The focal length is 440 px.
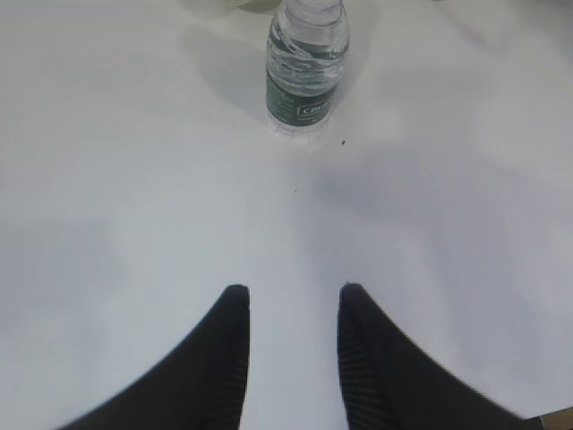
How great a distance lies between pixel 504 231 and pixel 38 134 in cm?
42.9

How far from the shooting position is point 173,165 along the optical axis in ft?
1.314

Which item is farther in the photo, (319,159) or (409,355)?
(319,159)

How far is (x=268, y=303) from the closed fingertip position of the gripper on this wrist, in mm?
257

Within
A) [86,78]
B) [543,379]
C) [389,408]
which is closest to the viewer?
[389,408]

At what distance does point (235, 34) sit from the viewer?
440 mm

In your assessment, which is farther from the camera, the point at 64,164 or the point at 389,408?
the point at 64,164

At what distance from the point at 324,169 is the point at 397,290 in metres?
0.124

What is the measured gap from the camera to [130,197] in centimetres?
39.0

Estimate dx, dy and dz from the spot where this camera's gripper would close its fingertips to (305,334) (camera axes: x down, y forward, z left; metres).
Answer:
(0.080, 0.245, -0.014)

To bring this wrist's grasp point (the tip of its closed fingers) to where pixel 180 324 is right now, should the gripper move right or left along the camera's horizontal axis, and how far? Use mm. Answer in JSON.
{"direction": "left", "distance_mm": 89}

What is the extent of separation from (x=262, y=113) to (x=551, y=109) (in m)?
0.281

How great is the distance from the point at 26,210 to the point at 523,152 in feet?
1.484

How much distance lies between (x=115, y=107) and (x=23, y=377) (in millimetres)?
238

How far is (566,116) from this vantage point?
1.421ft

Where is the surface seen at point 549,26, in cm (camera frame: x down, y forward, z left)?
(-18.0, 46.0, -27.2)

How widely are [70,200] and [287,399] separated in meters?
0.249

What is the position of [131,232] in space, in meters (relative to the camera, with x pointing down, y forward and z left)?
(0.028, 0.382, 0.134)

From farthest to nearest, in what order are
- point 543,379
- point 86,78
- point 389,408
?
1. point 86,78
2. point 543,379
3. point 389,408

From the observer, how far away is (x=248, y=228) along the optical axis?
388 mm

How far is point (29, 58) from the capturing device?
0.422 meters

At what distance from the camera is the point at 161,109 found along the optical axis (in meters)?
0.415

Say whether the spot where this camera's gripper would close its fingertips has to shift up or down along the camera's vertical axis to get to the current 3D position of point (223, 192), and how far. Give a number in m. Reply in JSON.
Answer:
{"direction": "up", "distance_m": 0.039}

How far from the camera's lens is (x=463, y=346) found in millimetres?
370

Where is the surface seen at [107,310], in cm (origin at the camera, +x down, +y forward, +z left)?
(9.0, 36.4, 14.7)

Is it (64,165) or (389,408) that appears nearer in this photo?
(389,408)

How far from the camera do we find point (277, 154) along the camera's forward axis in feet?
1.339
